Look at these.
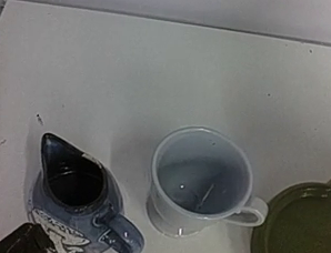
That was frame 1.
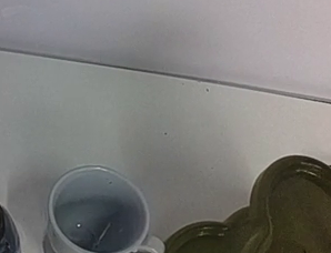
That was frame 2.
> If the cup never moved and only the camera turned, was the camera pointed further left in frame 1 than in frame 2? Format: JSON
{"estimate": "yes"}
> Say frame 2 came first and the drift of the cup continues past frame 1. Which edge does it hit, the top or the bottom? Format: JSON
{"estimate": "the top"}
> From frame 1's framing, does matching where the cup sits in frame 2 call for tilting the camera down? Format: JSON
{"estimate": "no"}
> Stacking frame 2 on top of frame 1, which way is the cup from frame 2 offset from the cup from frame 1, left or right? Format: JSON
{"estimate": "left"}
